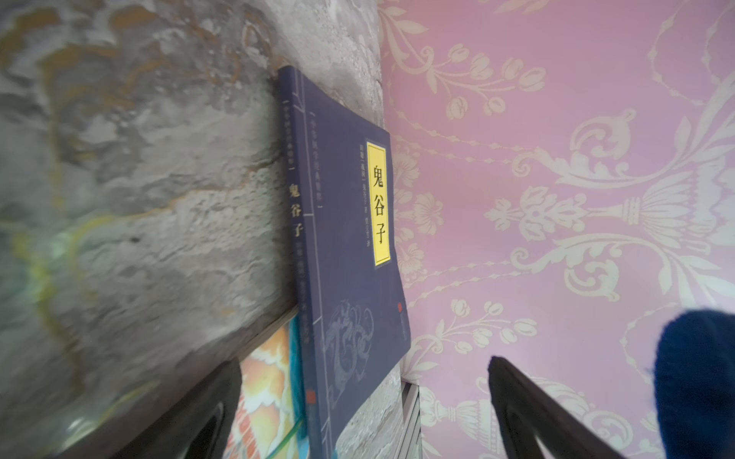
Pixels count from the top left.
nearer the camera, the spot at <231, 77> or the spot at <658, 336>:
the spot at <231, 77>
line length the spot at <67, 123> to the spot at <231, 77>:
5.9 cm
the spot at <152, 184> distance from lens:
8.5 cm
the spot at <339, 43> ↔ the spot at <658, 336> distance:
40.3 cm
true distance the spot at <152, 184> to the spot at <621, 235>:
37.9 cm
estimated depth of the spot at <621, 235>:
26.3 cm
